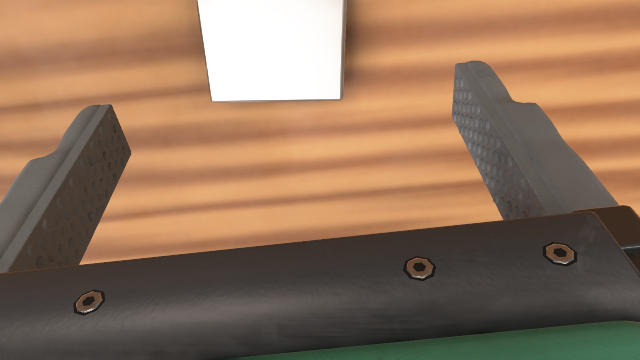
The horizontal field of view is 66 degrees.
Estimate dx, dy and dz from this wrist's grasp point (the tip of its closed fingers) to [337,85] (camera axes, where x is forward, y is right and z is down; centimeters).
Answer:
(5.3, 1.9, -1.8)

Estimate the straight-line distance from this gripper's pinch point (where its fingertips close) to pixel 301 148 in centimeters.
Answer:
9.1

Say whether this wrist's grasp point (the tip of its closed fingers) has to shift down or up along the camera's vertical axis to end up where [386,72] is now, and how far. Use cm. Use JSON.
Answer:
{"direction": "up", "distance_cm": 2.7}

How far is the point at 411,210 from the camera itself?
282 millimetres

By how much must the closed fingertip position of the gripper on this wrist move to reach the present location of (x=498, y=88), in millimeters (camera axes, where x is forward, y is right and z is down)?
(-24, 62, -3)

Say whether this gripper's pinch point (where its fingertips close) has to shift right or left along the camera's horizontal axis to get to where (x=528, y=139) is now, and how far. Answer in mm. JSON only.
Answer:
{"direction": "right", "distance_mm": 61}

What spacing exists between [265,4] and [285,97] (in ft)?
0.14

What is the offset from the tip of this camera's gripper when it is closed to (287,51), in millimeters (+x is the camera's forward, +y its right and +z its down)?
(43, -2, -31)

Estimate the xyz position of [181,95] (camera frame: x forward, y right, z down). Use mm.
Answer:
(233, -66, -40)

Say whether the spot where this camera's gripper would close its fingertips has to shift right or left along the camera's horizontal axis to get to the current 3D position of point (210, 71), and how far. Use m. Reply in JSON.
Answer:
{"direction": "left", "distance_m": 0.036}

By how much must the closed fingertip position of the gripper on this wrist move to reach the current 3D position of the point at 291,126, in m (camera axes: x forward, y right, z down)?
(0.082, -0.003, -0.004)

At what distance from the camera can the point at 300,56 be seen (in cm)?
20.7

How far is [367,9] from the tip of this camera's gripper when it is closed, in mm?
77

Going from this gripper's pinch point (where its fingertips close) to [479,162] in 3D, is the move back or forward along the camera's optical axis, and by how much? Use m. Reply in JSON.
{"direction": "back", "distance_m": 0.025}

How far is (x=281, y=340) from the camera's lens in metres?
0.07

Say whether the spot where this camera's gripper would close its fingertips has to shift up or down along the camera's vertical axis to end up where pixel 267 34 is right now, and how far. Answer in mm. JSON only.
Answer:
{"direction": "up", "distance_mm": 36}

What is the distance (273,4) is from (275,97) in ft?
0.14

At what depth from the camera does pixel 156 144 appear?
0.816 ft

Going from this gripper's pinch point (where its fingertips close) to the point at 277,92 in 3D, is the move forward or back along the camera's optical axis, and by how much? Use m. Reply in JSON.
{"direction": "forward", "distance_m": 0.054}

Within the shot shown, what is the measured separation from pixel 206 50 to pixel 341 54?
0.06 metres
